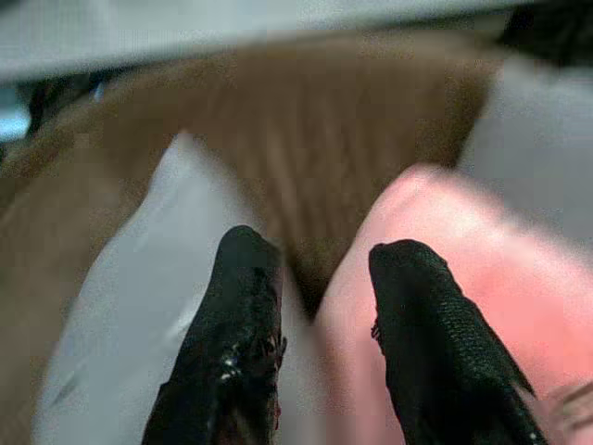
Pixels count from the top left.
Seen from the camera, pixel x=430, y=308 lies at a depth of 0.07 m.
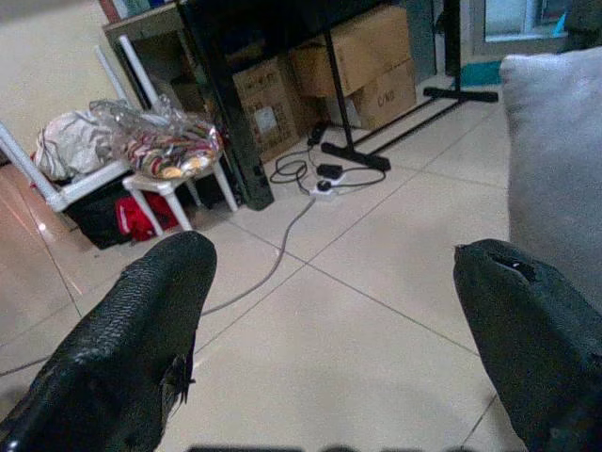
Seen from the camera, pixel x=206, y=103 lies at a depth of 1.18 m.
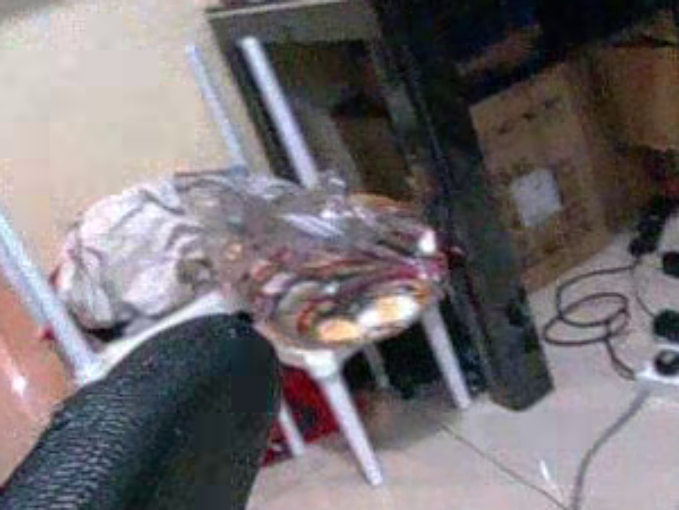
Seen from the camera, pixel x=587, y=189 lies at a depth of 1.68 m.
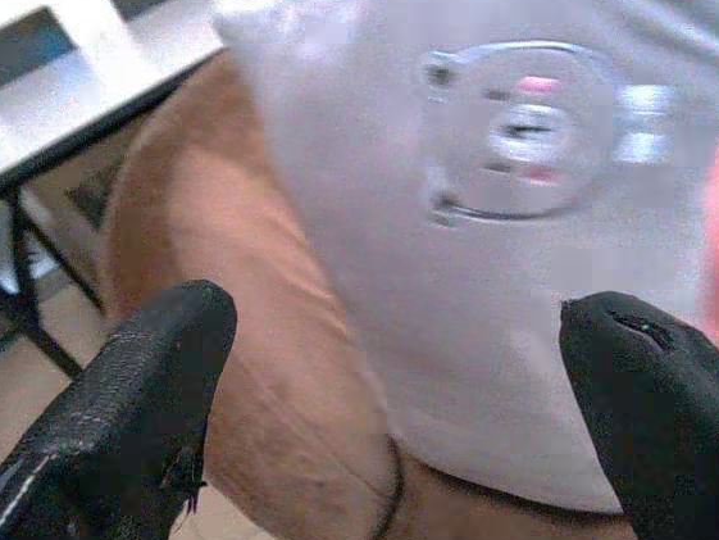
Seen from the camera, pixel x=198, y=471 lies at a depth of 0.09 m.
